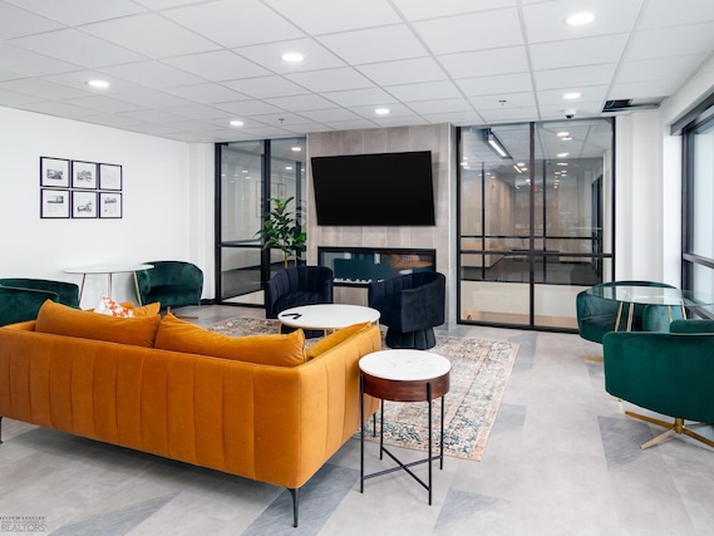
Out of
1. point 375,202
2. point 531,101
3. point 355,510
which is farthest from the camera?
point 375,202

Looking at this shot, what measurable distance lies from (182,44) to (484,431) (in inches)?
139

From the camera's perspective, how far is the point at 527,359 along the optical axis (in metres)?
5.30

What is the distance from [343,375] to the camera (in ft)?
9.03

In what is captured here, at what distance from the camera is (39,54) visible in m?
3.97

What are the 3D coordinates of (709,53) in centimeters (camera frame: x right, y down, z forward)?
(270, -164, 375)

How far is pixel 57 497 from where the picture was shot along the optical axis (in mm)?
2734

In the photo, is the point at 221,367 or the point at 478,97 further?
the point at 478,97

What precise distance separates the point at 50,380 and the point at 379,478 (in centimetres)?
210

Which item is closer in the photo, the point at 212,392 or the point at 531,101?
the point at 212,392

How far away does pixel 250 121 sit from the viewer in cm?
646

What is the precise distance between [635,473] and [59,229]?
6607 millimetres

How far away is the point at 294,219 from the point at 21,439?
518 cm

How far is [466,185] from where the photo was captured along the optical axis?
7.04 m

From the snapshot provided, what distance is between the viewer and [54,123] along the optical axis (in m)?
6.26

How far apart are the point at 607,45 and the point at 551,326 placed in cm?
396

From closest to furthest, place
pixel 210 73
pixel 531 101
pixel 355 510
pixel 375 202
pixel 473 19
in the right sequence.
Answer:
pixel 355 510, pixel 473 19, pixel 210 73, pixel 531 101, pixel 375 202

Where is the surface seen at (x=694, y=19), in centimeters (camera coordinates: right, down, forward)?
(216, -159, 313)

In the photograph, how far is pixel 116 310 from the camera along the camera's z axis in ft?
12.3

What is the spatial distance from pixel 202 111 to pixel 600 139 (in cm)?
500

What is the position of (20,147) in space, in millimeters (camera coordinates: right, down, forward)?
(-3871, -1388, 5900)

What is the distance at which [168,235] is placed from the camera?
808 centimetres

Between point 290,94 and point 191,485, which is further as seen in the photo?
point 290,94
